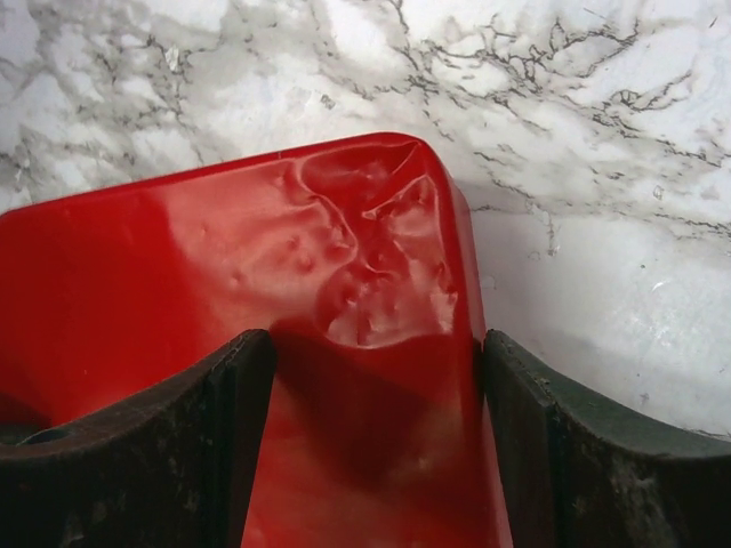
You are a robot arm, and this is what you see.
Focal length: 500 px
Operator: From this vantage point, how far off is point (337, 38)?
A. 31.6 cm
B. 22.1 cm
Robot: B
Operator: Depth estimate for point (118, 216), please.
A. 17.5 cm
B. 5.0 cm
C. 2.6 cm
D. 9.3 cm
Robot: A
Operator: hey which is further back, point (55, 131) or point (587, 276)
A. point (587, 276)
B. point (55, 131)
Robot: B
